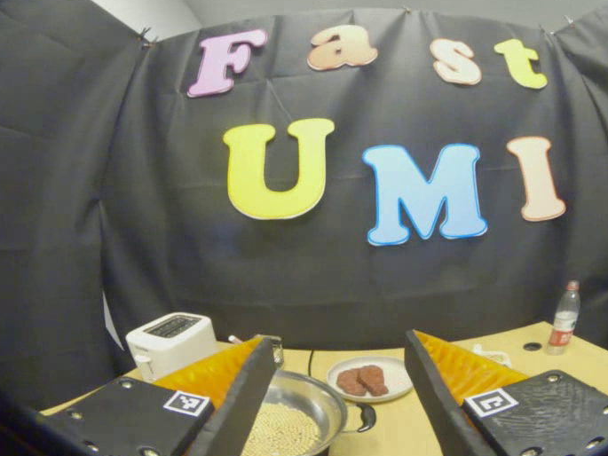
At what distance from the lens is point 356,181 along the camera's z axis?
81.5cm

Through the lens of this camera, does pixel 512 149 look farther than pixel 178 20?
No

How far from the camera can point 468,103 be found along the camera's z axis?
0.763 m

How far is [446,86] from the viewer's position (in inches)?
30.58

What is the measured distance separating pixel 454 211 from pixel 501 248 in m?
0.216

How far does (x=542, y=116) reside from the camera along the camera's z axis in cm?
70.0

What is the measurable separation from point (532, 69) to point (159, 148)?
5.100 feet

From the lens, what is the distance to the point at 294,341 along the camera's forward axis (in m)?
0.840

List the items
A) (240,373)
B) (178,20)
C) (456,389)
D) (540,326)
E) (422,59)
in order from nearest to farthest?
(456,389) < (240,373) < (540,326) < (422,59) < (178,20)

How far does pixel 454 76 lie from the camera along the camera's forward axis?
77.4 centimetres

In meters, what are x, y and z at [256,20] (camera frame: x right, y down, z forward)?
(-0.246, -1.002, 0.910)

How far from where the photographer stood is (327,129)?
0.818 metres

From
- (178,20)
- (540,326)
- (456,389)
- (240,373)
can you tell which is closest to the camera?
(456,389)

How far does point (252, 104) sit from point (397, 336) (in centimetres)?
97.6

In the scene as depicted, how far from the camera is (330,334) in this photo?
0.823 metres

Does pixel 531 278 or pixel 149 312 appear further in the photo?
pixel 149 312

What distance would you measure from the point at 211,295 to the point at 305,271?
1.067 ft

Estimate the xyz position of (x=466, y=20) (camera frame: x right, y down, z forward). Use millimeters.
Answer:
(687, -1022, 763)

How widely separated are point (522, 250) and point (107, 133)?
156.4 centimetres

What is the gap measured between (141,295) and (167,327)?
15.32 inches

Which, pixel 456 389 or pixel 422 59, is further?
pixel 422 59

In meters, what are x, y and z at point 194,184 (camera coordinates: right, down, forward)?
(-0.361, -0.153, 0.872)

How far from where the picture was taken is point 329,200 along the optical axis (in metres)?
0.824
